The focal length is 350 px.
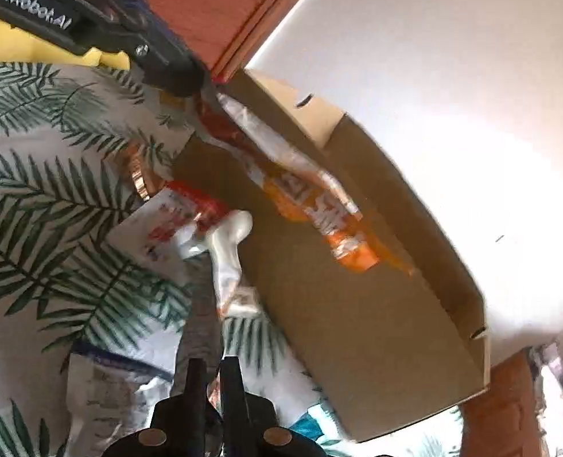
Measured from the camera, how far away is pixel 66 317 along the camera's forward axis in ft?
0.54

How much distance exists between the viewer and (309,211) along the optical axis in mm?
158

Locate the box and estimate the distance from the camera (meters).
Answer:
[364,326], 0.240 meters

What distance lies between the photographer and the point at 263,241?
27.8cm

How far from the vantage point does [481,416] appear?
150.9cm

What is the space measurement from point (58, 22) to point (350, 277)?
22.0 centimetres

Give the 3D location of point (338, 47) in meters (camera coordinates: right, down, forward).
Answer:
(0.401, -1.136, 2.005)

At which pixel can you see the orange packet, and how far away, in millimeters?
[312, 200], 156 millimeters

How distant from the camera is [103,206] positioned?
0.781 ft

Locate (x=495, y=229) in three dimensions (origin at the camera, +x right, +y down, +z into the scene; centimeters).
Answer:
(125.6, -3.7, 178.4)

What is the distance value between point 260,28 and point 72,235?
1291mm

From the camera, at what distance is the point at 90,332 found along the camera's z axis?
0.560 ft

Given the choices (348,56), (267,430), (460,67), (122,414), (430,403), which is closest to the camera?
(267,430)

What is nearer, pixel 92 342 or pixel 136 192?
pixel 92 342

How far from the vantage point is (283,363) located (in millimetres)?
261

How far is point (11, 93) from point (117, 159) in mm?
133

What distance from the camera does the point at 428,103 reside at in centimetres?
184.0

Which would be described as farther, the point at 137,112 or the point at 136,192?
the point at 137,112

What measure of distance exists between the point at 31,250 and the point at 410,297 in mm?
242
